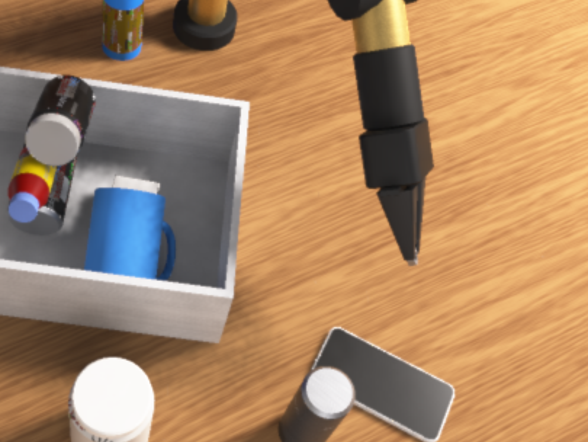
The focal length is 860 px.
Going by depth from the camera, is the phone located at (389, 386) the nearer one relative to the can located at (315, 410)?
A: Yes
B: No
B
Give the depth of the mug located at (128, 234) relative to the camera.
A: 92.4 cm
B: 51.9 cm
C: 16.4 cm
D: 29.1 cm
A
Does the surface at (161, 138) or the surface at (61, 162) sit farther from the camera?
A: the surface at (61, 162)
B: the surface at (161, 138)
B
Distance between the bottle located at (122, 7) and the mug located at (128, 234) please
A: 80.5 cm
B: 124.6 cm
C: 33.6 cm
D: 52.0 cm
C
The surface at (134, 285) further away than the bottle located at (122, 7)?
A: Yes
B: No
B
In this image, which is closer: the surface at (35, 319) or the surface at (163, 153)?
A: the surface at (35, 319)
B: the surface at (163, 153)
A
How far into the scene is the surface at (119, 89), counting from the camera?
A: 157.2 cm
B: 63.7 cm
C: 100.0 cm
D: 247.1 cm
C
